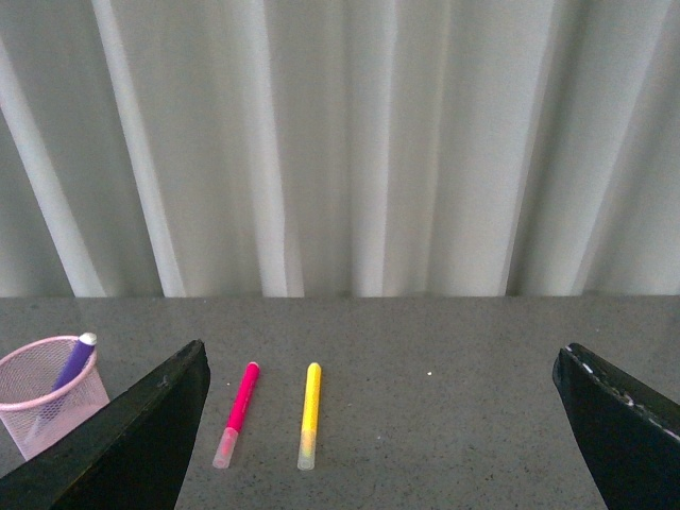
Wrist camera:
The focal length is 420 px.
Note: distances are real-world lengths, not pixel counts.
Now find how far the point at (180, 271) is from the point at (85, 193).

I'd say 16.7 cm.

Could you estimate how far the point at (576, 55) is from the camera?

It's roughly 51.4 cm from the lens.

For the point at (510, 285) and the point at (85, 193), which is farther from the camera?

It's the point at (510, 285).

distance from camera to the point at (362, 190)?

Somewhere near 58.0 cm.

Not the pixel distance, the real one: how far is the point at (576, 55) from the point at (510, 285)?

Around 34.4 cm, point to point.

Under 100 cm from the camera, the point at (180, 271)? Yes or no?

yes

